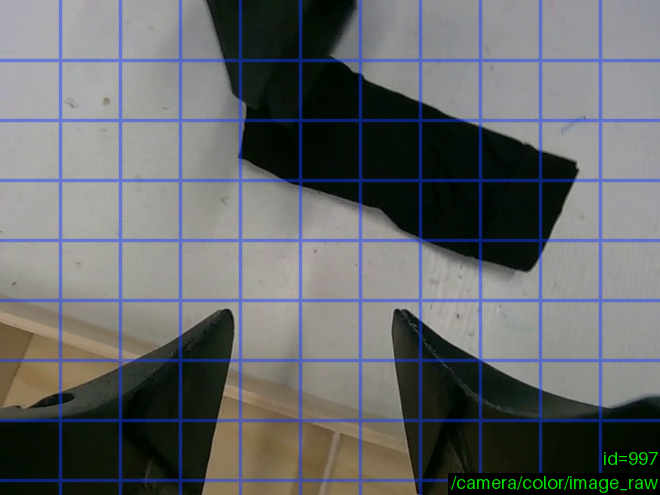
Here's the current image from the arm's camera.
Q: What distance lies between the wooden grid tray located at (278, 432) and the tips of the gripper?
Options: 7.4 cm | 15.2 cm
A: 15.2 cm
